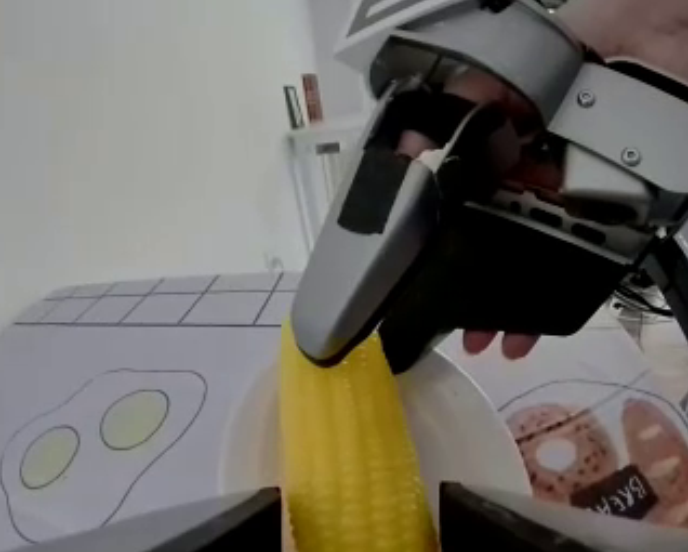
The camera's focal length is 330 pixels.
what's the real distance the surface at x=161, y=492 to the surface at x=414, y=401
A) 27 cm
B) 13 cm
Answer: B) 13 cm
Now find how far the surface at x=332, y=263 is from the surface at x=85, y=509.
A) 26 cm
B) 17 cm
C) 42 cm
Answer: B) 17 cm
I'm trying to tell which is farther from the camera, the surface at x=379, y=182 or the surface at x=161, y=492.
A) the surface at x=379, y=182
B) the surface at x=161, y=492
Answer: B) the surface at x=161, y=492
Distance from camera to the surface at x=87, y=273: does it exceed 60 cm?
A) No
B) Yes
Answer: A) No
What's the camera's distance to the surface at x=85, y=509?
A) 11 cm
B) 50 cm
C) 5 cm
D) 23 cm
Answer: A) 11 cm
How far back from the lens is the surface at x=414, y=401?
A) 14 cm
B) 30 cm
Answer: A) 14 cm
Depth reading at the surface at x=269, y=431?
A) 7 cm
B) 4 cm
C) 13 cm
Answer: C) 13 cm
